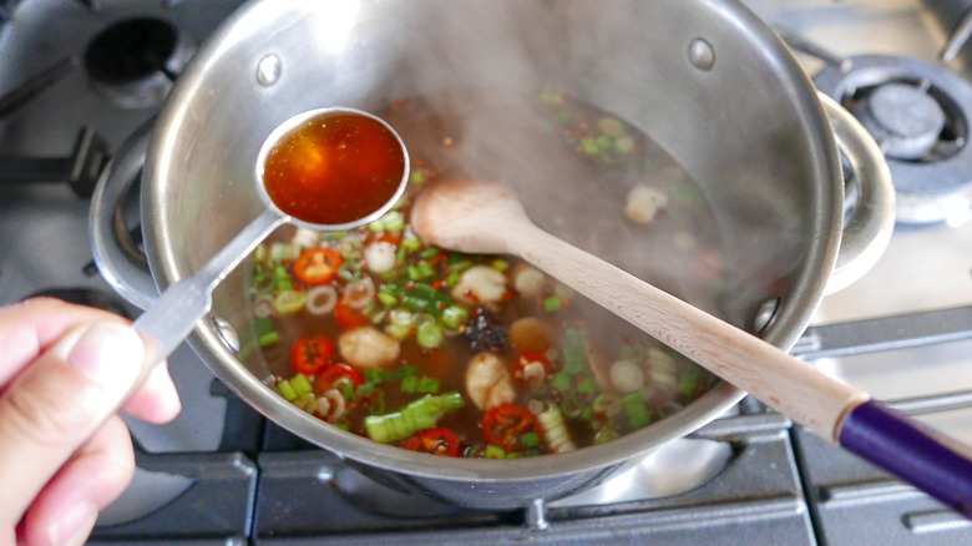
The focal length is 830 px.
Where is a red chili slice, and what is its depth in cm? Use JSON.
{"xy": [435, 443], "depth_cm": 32.1}
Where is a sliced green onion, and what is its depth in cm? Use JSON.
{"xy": [411, 418], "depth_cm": 32.7}
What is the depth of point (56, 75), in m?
0.39
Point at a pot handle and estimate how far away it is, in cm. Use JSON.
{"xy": [870, 202], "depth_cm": 27.4}
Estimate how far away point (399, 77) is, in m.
0.40
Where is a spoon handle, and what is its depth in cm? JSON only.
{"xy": [699, 334], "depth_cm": 25.1}
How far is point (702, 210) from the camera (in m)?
0.39
